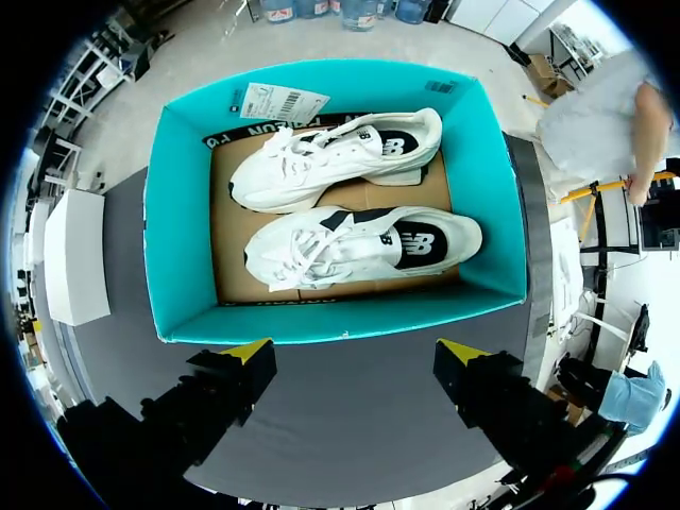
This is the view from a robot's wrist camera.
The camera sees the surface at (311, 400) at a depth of 33.3 centimeters.
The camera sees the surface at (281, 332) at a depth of 18.4 centimeters.
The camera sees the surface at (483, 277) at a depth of 26.8 centimeters.
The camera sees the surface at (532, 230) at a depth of 36.2 centimeters.
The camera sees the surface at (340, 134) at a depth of 22.9 centimeters.
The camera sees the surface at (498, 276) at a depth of 23.5 centimeters.
